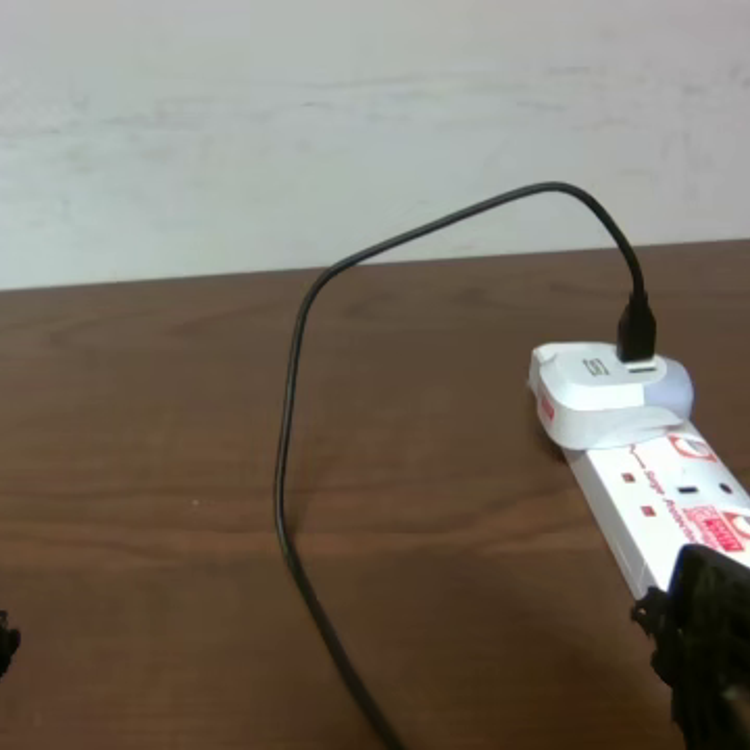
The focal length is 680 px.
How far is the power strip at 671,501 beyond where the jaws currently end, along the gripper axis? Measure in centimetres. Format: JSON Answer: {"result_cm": 17.8}
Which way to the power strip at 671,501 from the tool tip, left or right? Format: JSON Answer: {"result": "right"}
